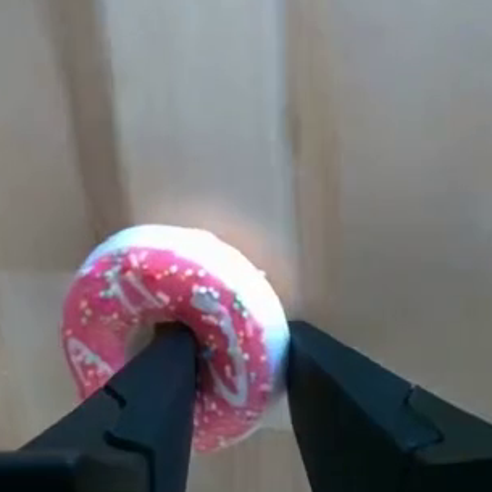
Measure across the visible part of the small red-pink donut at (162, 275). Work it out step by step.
Actual size ~ 4.5 cm
Opposite edges: (75, 282), (282, 378)
Apparent size = sqrt((282 - 75)**2 + (378 - 282)**2) = 228 px
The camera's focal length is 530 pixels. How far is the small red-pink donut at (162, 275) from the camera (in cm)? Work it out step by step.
Distance from the camera = focal length * actual size / apparent size = 530 * 4.5 / 228 = 10.5 cm
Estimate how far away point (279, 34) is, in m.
0.096
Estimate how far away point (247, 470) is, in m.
0.128
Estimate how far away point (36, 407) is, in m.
0.150
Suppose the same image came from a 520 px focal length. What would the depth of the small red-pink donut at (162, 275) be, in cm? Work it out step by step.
Distance from the camera = focal length * actual size / apparent size = 520 * 4.5 / 228 = 10.3 cm
